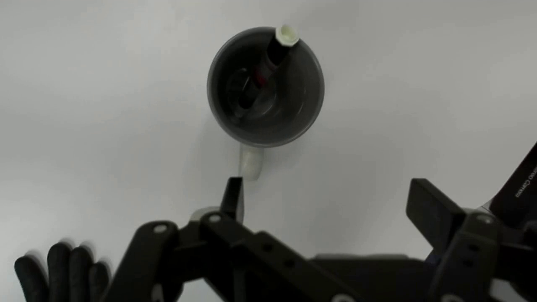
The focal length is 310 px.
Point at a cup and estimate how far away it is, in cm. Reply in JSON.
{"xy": [286, 115], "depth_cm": 28.6}
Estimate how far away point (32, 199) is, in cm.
32.6
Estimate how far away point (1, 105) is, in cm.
30.6
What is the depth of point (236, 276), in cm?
9.7
